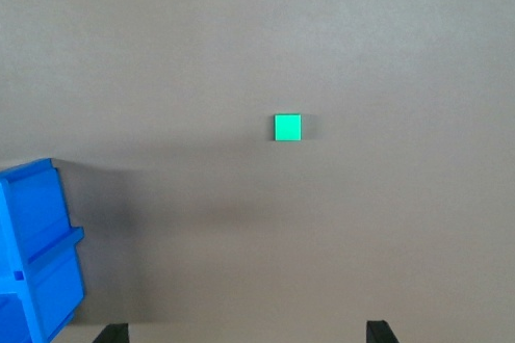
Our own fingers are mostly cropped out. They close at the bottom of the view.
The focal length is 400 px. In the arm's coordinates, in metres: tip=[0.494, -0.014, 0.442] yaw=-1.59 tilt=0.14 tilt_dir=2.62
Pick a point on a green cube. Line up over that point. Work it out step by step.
Green cube: pixel (287, 127)
Where the gripper would land: (285, 151)
Gap right in the image ≈ 0.004 m
Gap up in the image ≈ 0.039 m
Image right, in the arm's axes = (cos(yaw), sin(yaw)) = (cos(-1.59), sin(-1.59)) = (-0.019, -1.000)
Image up, in the arm's axes = (-sin(yaw), cos(yaw)) = (1.000, -0.019)
Move = gap right × image right + gap up × image up = 0.004 × (-0.019, -1.000) + 0.039 × (1.000, -0.019) = (0.039, -0.005) m
New position = tip + move = (0.494, -0.014) + (0.039, -0.005) = (0.533, -0.019) m
Distance to move = √(0.039² + (-0.005)²) = 0.039 m
Lined up before the move (within 0.02 m)? 0.039 ≥ 0.02, so no
